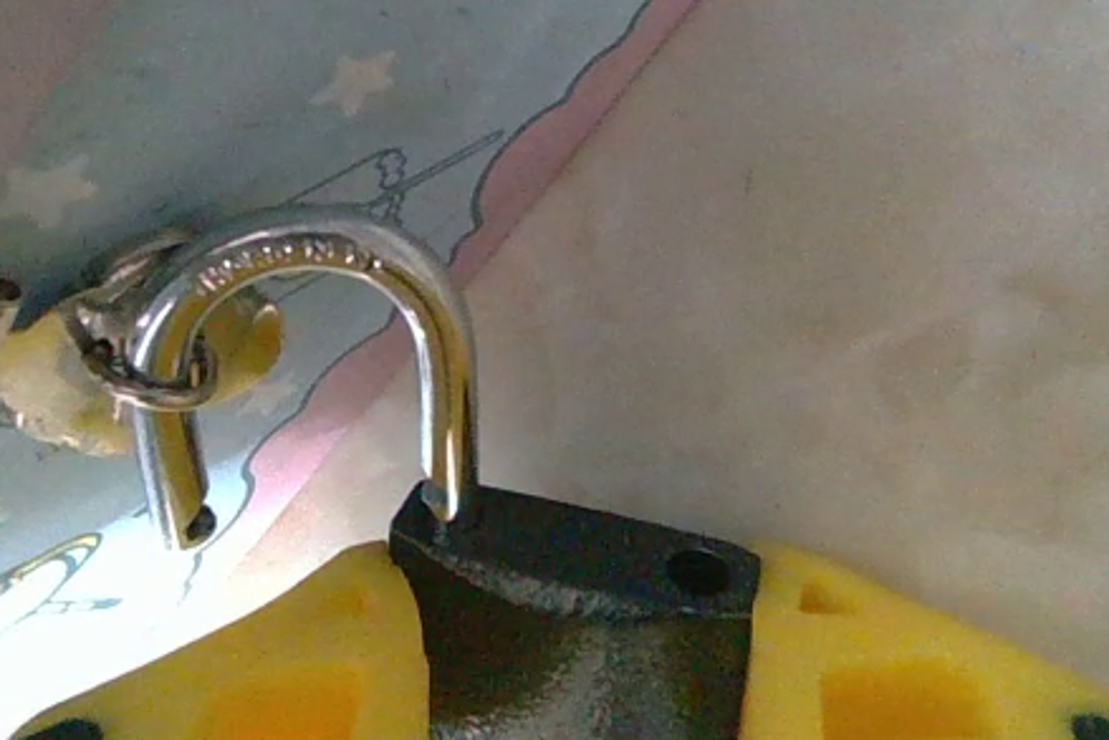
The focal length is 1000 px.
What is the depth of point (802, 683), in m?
0.070
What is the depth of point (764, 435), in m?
0.097
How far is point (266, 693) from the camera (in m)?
0.069
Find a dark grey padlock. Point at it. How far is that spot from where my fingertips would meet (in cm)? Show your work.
Where the fingertips would meet: pixel (557, 613), depth ≈ 9.3 cm
Dark grey padlock: pixel (587, 637), depth ≈ 8.1 cm
Forward = object depth - fingertip depth = 8.1 - 9.3 = -1.2 cm
Right of the fingertips ≈ 0.2 cm
Down from the fingertips ≈ -0.3 cm
Total distance = √(forward² + right² + down²) = √((-1.2)² + 0.2² + (-0.3)²) = 1.3 cm
